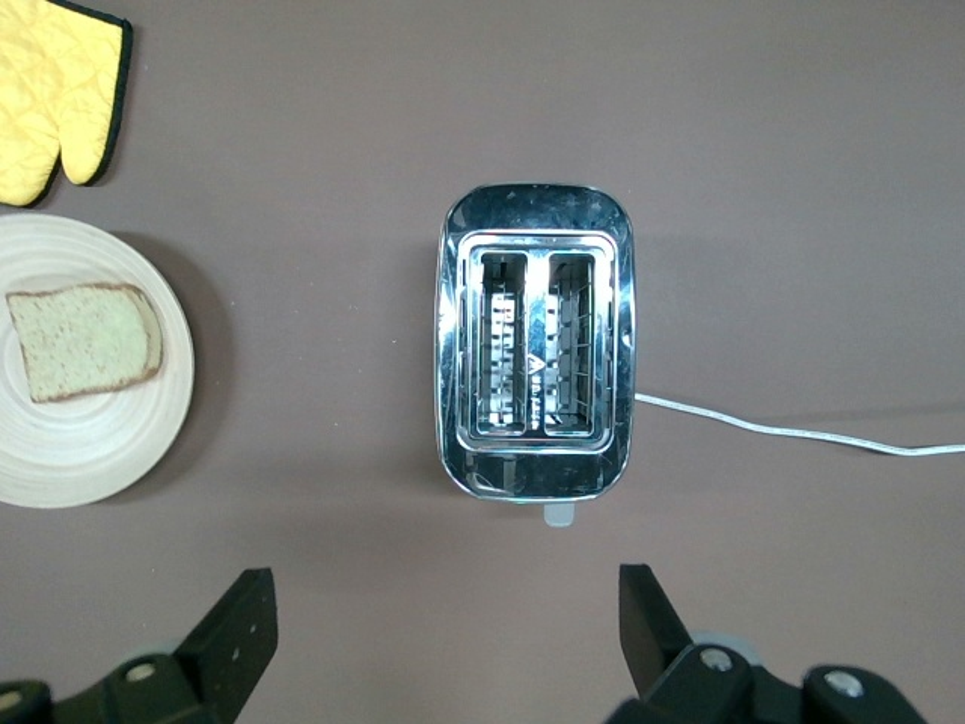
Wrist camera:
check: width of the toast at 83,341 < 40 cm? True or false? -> true
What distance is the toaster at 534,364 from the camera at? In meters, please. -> 0.45 m
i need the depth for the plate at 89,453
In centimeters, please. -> 62 cm
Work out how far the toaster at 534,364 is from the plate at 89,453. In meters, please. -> 0.50 m
